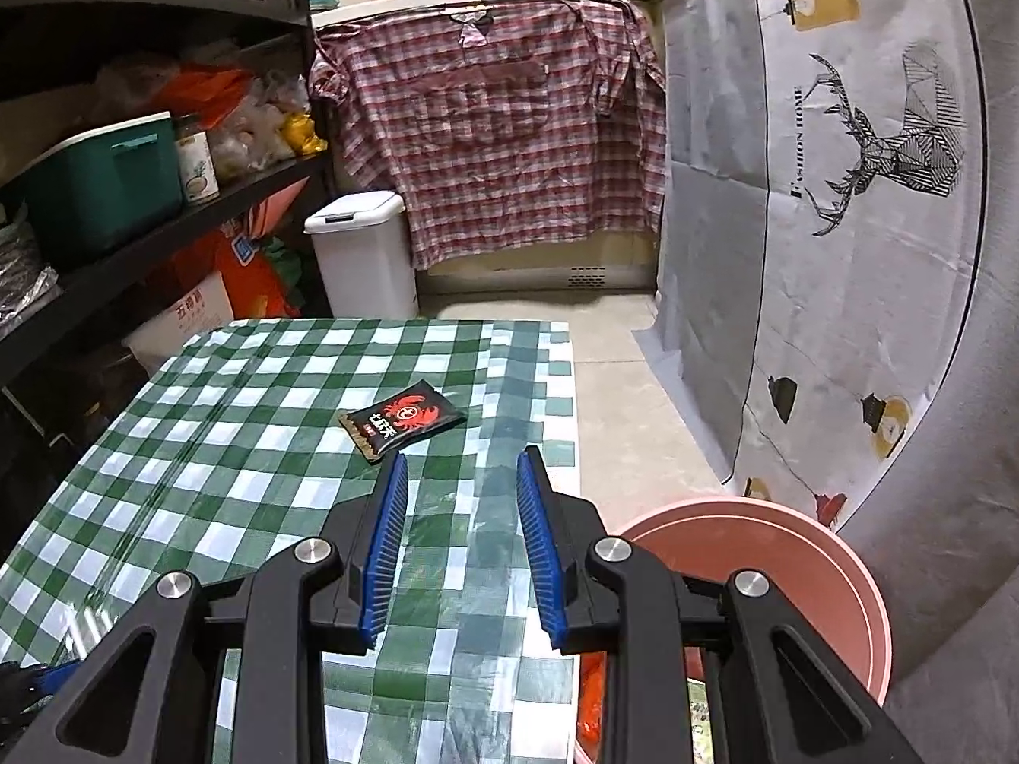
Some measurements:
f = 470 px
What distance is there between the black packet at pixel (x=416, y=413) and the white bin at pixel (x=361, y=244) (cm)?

about 65.3 centimeters

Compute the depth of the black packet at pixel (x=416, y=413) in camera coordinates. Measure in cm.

about 39.1 centimeters

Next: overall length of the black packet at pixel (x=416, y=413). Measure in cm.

about 8.6 centimeters

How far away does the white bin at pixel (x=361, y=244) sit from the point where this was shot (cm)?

about 95.7 centimeters

